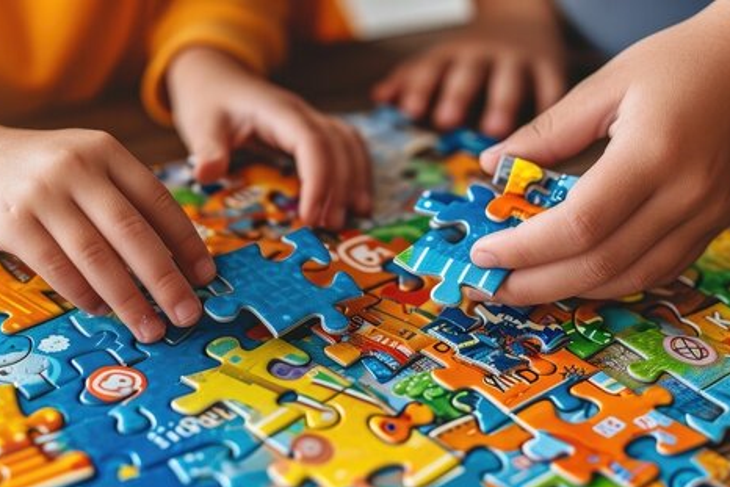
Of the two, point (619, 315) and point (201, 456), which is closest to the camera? I'd say point (201, 456).
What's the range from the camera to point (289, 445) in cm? Its depth is about 46.1 cm.
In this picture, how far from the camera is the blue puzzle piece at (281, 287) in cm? The blue puzzle piece at (281, 287) sits about 51.7 cm away.
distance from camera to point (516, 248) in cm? About 49.8 cm.
